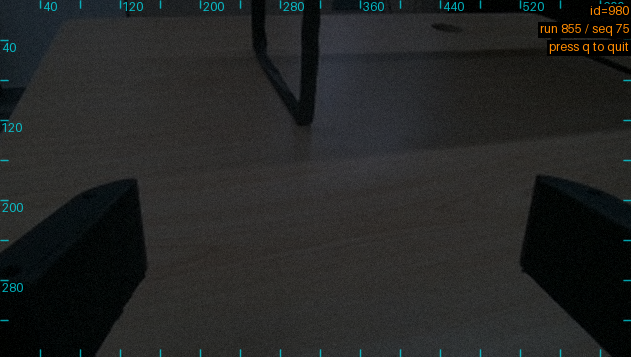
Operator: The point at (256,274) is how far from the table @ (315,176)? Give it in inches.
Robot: 3.6in
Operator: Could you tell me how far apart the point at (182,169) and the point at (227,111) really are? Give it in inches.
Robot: 3.6in
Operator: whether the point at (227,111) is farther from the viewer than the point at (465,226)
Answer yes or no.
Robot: yes
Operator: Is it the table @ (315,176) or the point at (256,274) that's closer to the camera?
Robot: the point at (256,274)
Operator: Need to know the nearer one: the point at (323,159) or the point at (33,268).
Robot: the point at (33,268)
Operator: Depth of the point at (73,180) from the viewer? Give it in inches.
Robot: 9.5in
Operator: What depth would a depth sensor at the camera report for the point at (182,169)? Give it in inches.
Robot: 10.4in
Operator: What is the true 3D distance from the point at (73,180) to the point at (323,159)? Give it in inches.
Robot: 6.3in
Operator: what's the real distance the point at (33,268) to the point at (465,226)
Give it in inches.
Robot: 8.9in
